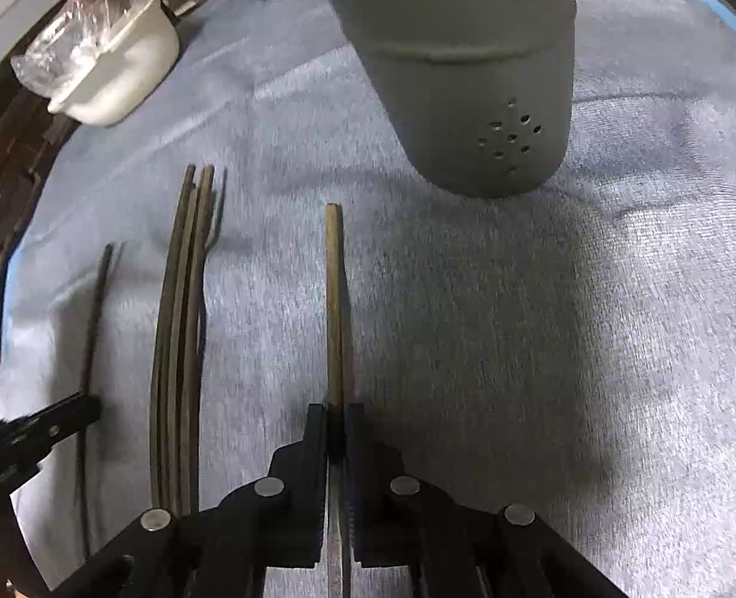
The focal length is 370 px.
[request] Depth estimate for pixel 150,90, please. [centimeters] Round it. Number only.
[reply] 29
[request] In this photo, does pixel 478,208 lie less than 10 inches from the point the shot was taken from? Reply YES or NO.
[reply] YES
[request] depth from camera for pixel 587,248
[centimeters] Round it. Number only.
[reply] 11
